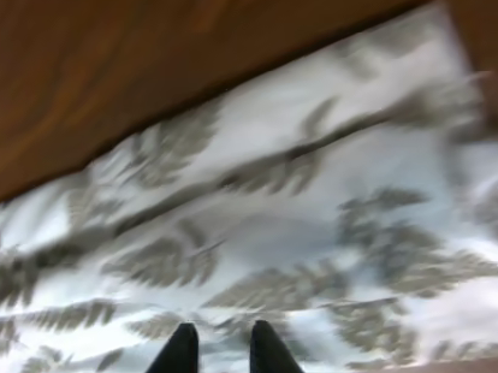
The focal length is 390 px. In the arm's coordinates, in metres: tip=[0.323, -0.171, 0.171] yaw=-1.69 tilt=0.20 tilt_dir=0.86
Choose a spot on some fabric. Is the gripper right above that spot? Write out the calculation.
Fabric: at (301, 209)
Spot straight below the gripper: (268, 179)
Offset right in the image ≈ 0.022 m
Offset up in the image ≈ -0.017 m
Image right, in the arm's axes = (cos(yaw), sin(yaw)) = (cos(-1.69), sin(-1.69)) = (-0.119, -0.993)
Image up, in the arm's axes = (-sin(yaw), cos(yaw)) = (0.993, -0.119)
Move = offset right × image right + offset up × image up = 0.022 × (-0.119, -0.993) + (-0.017) × (0.993, -0.119) = (-0.019, -0.020) m
Target = tip + move = (0.323, -0.171) + (-0.019, -0.020) = (0.304, -0.191) m
Distance to move = √((-0.019)² + (-0.020)²) = 0.028 m
Lined up (within 0.02 m)? 0.028 ≥ 0.02, so no
